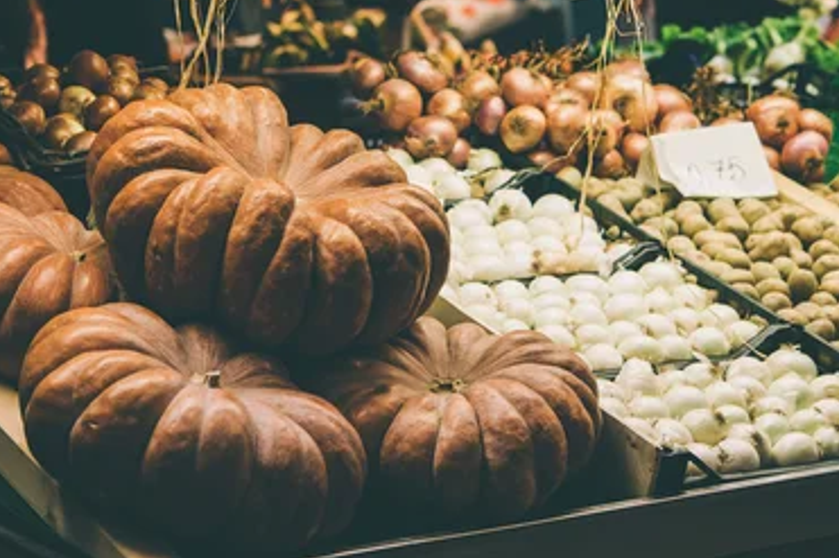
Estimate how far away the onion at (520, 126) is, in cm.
487.5
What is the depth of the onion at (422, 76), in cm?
503.1
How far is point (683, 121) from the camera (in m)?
5.059
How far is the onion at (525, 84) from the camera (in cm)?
505.9
